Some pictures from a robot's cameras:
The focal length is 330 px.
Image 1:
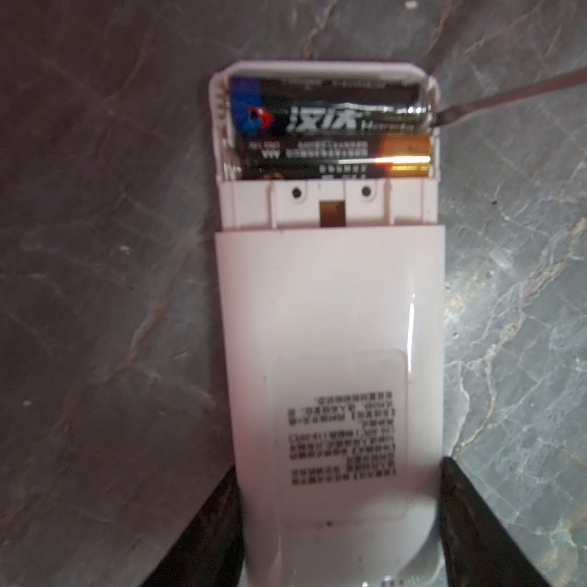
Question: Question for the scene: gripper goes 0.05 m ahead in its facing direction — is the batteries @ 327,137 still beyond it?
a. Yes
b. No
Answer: b

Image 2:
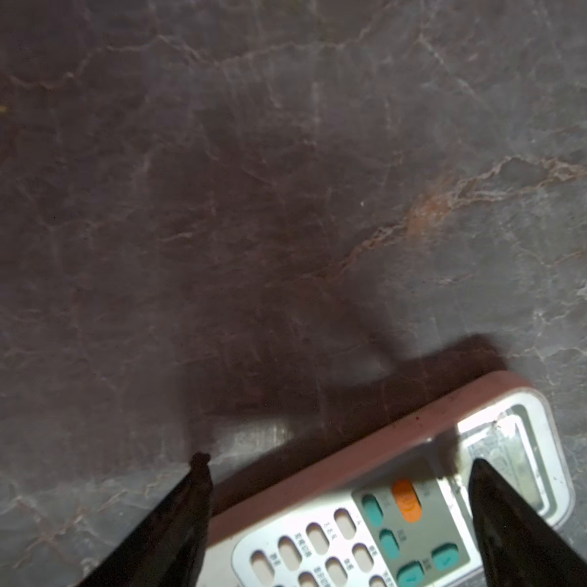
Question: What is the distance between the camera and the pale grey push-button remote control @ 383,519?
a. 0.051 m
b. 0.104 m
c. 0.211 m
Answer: b

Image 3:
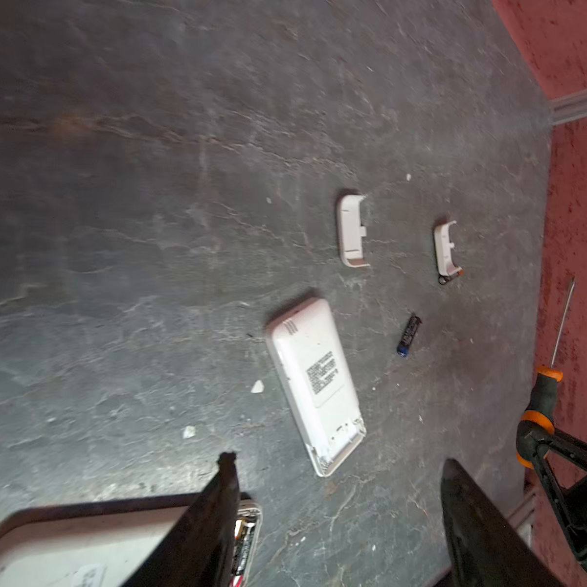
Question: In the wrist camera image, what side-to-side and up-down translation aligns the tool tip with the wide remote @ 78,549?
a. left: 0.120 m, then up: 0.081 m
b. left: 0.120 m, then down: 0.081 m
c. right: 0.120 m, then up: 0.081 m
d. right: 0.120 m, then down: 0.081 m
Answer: b

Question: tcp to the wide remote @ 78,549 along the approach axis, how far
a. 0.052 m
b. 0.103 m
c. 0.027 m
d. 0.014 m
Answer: c

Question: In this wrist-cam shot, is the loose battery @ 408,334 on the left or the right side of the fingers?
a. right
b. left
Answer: a

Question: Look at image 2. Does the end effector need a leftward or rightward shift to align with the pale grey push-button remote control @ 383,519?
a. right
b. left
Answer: a

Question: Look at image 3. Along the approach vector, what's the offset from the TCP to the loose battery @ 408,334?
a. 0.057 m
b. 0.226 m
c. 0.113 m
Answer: b

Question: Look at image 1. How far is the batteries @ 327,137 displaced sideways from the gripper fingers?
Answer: Left: 0.002 m.

